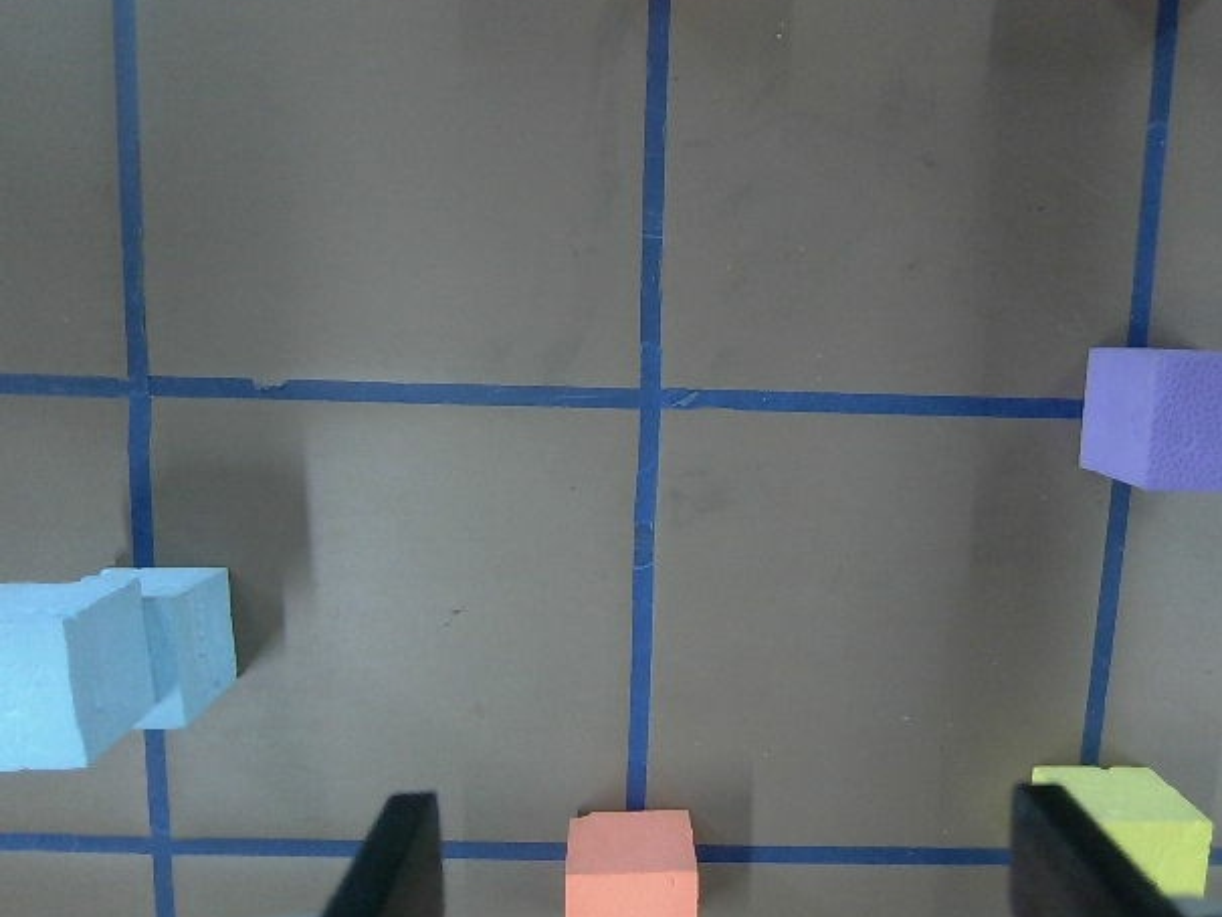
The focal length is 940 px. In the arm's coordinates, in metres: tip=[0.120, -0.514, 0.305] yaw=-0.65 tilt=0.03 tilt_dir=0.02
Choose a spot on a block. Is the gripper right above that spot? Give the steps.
Block: pixel (631, 863)
Going straight down, the gripper lands at: (660, 531)
Gap right in the picture: about -0.018 m
Gap up in the picture: about -0.152 m
Picture right, in the arm's axes = (cos(yaw), sin(yaw)) = (cos(-0.65), sin(-0.65)) = (0.796, -0.605)
Picture up, in the arm's axes = (-sin(yaw), cos(yaw)) = (0.605, 0.796)
Move = gap right * picture right + gap up * picture up = -0.018 * (0.796, -0.605) + (-0.152) * (0.605, 0.796) = (-0.106, -0.110) m
New position = tip + move = (0.120, -0.514) + (-0.106, -0.110) = (0.014, -0.624) m
Length of the move = sqrt((-0.106)^2 + (-0.110)^2) = 0.153 m
Lined up (within 0.02 m)? 0.153 >= 0.02, so no
